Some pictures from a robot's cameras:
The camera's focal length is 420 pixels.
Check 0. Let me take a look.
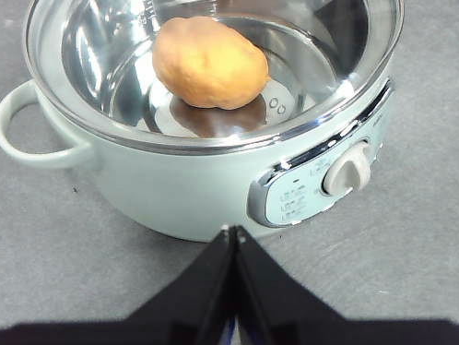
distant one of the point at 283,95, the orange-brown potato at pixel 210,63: the point at 283,95
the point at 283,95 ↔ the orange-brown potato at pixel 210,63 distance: 9 centimeters
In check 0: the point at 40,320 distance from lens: 31 centimeters
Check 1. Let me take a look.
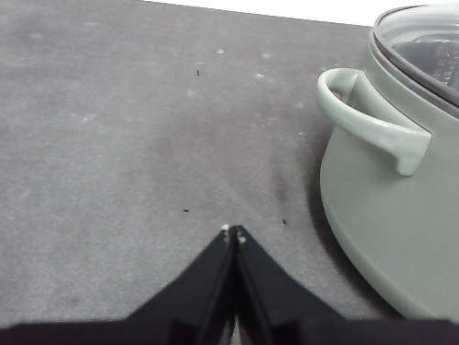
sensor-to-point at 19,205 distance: 30 centimeters
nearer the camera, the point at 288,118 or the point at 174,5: the point at 288,118
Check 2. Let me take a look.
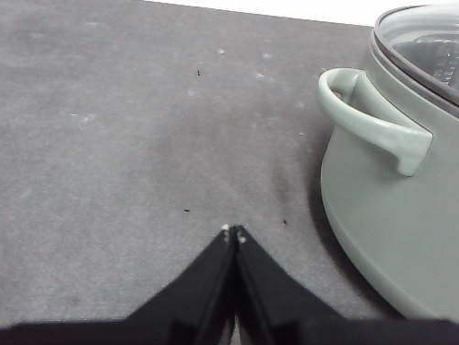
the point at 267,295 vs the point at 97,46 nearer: the point at 267,295
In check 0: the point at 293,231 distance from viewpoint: 33 centimeters
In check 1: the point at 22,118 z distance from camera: 38 centimeters
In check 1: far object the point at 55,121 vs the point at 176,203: the point at 55,121
